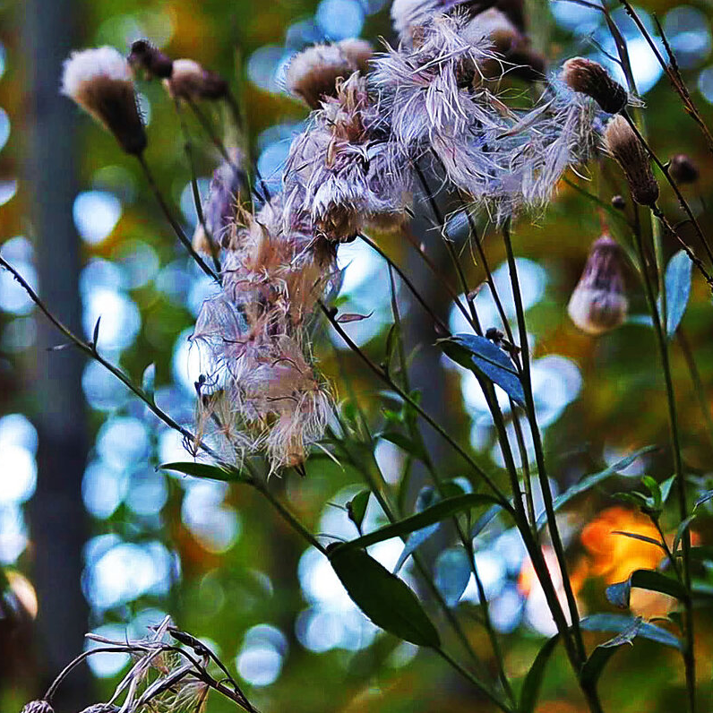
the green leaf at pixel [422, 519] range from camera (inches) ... 10.4
